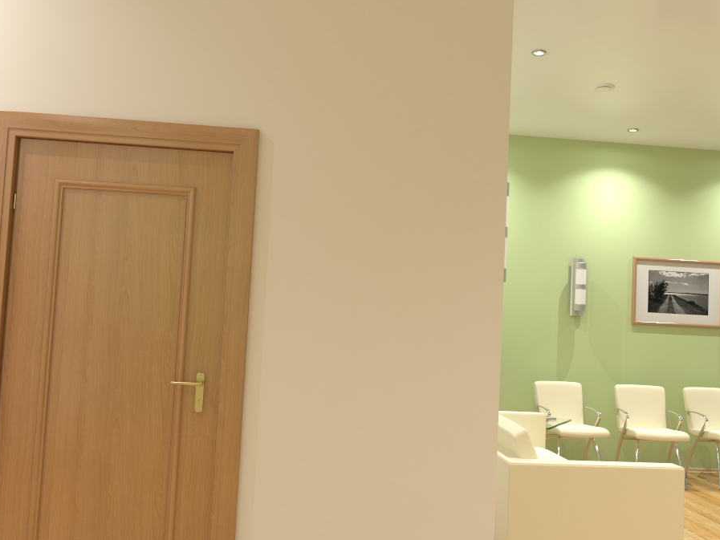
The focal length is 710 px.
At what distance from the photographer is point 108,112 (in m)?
2.86

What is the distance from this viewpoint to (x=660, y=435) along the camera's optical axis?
20.8 feet

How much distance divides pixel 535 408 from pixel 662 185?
2666 mm

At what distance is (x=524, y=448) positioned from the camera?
3442 mm

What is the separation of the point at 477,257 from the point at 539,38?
2547mm

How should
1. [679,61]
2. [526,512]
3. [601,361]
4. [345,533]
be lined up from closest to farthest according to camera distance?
[345,533] → [526,512] → [679,61] → [601,361]

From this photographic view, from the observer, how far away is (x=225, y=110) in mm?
2898

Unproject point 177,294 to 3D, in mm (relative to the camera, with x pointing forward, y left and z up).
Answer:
(2842, 723, -96)

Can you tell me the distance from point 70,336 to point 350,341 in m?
1.09

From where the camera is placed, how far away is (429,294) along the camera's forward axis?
2912 millimetres

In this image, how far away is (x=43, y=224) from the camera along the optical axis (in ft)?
9.25

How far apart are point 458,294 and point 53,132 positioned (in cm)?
173

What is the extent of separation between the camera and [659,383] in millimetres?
7183

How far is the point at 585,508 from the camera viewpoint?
3330 millimetres

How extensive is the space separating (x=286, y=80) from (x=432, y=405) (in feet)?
4.77

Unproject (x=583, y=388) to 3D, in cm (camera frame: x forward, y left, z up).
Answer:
(712, -226, -120)

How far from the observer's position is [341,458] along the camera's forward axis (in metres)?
2.84

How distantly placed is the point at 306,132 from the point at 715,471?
248 inches

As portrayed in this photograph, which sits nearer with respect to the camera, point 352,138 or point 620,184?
point 352,138

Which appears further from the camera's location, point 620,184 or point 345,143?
point 620,184

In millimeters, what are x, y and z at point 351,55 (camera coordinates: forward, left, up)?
(2956, 36, 886)

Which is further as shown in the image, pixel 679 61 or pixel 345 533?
pixel 679 61

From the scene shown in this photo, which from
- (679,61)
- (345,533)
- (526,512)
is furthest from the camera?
(679,61)
